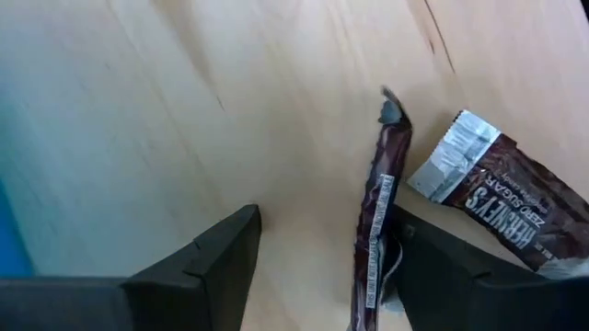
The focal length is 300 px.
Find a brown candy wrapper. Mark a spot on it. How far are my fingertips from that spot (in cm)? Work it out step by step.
Where the fingertips would meet: pixel (324, 220), depth: about 11.0 cm
Brown candy wrapper: pixel (479, 177), depth: about 8.3 cm
Forward = object depth - fingertip depth = 8.3 - 11.0 = -2.7 cm
Right of the fingertips: about 4.2 cm
Down from the fingertips: about -1.6 cm
Distance = sqrt(forward^2 + right^2 + down^2) = sqrt((-2.7)^2 + 4.2^2 + (-1.6)^2) = 5.2 cm
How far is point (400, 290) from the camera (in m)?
0.09
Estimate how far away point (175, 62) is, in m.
0.09
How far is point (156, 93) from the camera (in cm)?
9.1
